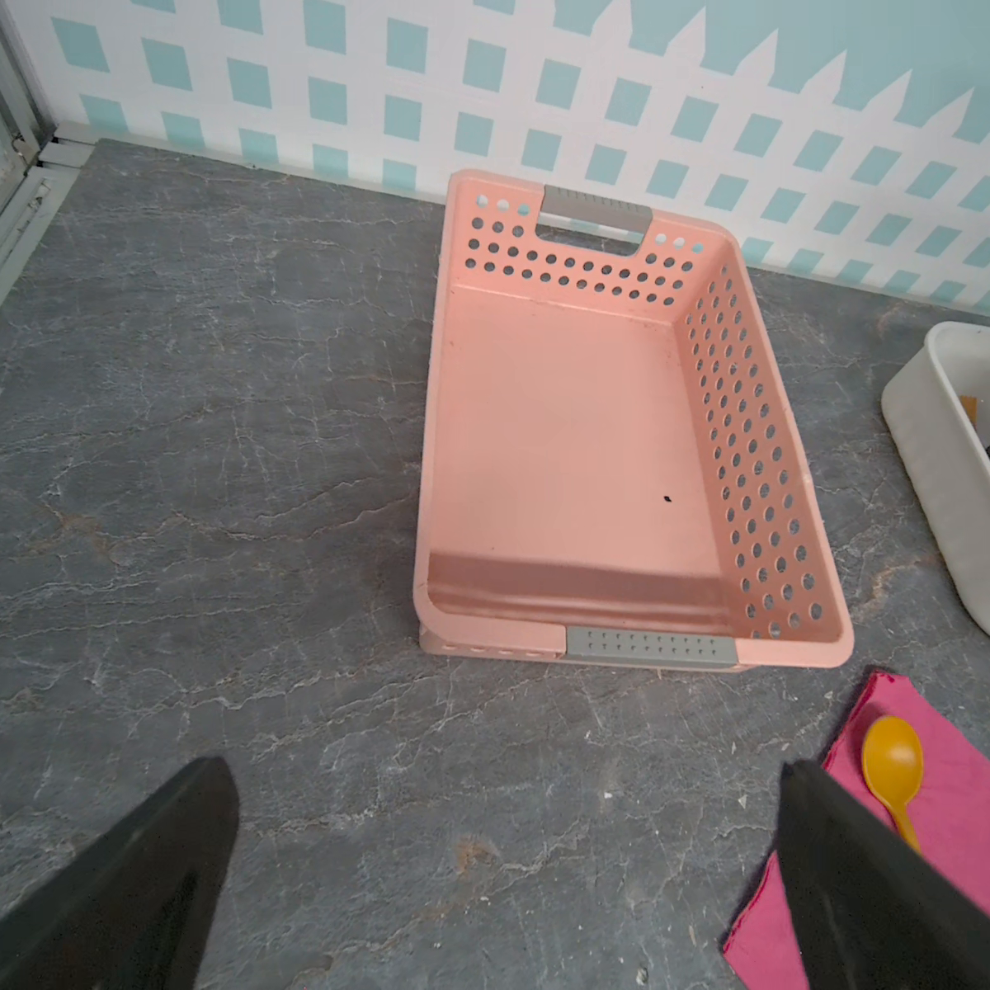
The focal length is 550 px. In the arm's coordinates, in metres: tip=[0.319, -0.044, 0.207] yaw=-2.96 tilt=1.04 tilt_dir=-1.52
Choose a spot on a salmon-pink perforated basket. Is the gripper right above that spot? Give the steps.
Salmon-pink perforated basket: pixel (620, 524)
Spot straight below the gripper: (408, 831)
Offset right in the picture ≈ 0.125 m
Offset up in the picture ≈ 0.160 m
Picture right, in the arm's axes = (cos(yaw), sin(yaw)) = (cos(-2.96), sin(-2.96)) = (-0.984, -0.181)
Picture up, in the arm's axes = (-sin(yaw), cos(yaw)) = (0.181, -0.984)
Move = offset right × picture right + offset up × picture up = 0.125 × (-0.984, -0.181) + 0.160 × (0.181, -0.984) = (-0.094, -0.180) m
New position = tip + move = (0.319, -0.044) + (-0.094, -0.180) = (0.225, -0.224) m
Distance to move = √((-0.094)² + (-0.180)²) = 0.203 m
Lined up (within 0.02 m)? 0.203 ≥ 0.02, so no
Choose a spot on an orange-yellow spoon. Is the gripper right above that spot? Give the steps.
Orange-yellow spoon: pixel (890, 751)
Spot straight below the gripper: (408, 831)
Offset right in the picture ≈ 0.266 m
Offset up in the picture ≈ 0.033 m
Picture right, in the arm's axes = (cos(yaw), sin(yaw)) = (cos(-2.96), sin(-2.96)) = (-0.984, -0.181)
Picture up, in the arm's axes = (-sin(yaw), cos(yaw)) = (0.181, -0.984)
Move = offset right × picture right + offset up × picture up = 0.266 × (-0.984, -0.181) + 0.033 × (0.181, -0.984) = (-0.256, -0.081) m
New position = tip + move = (0.319, -0.044) + (-0.256, -0.081) = (0.063, -0.125) m
Distance to move = √((-0.256)² + (-0.081)²) = 0.269 m
Lined up (within 0.02 m)? 0.269 ≥ 0.02, so no
